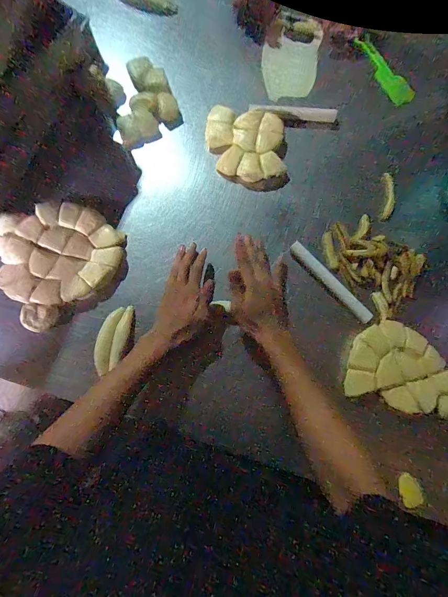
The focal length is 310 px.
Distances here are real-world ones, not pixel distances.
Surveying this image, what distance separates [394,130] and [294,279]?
0.366 metres

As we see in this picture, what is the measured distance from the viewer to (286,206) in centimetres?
58.6

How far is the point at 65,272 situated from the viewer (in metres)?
0.518

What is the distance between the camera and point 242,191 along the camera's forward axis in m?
0.589

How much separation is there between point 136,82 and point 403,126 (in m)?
0.521

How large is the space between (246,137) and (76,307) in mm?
431

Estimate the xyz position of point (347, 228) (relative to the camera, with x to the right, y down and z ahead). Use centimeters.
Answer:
(23.0, -13.0, 58.0)

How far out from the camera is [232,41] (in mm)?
655

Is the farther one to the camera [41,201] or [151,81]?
[151,81]

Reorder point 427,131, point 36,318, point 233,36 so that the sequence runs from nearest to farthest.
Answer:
1. point 36,318
2. point 427,131
3. point 233,36

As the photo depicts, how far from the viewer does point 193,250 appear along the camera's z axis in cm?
53.6

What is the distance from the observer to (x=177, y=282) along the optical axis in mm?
512

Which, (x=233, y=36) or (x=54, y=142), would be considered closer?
(x=54, y=142)

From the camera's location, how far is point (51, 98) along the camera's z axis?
52.0 centimetres

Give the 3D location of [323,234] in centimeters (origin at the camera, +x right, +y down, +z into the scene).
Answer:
(18.3, -11.8, 57.5)

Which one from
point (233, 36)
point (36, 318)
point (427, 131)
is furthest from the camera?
point (233, 36)

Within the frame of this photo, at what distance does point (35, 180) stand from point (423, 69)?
0.752m

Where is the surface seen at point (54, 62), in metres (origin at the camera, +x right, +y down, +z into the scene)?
(-0.272, -0.379, 0.501)

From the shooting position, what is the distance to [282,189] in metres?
0.596

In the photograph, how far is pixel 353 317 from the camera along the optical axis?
535 mm

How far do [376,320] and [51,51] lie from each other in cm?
68.4

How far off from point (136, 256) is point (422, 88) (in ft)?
2.090
